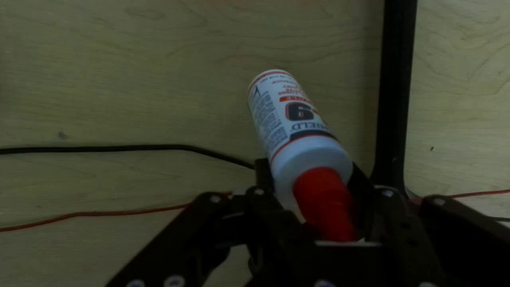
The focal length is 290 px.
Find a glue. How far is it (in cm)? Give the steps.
Position in the image: (310, 162)
Endpoints: (270, 167), (340, 145)
Size in pixels = √((340 - 270)² + (167 - 145)²) = 73 px
Real size ≈ 3.7 cm
Distance = focal length × real size / size in pixels = 290 × 3.7 / 73 = 14.7 cm
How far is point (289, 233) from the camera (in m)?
0.09
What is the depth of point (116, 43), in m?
0.21
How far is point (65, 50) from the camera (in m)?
0.20
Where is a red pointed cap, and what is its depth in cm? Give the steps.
Position in the image: (323, 196)
Endpoints: (303, 216), (351, 196)
Size in pixels = √((351 - 303)² + (216 - 196)²) = 52 px
Real size ≈ 2.4 cm
Distance = focal length × real size / size in pixels = 290 × 2.4 / 52 = 13.4 cm
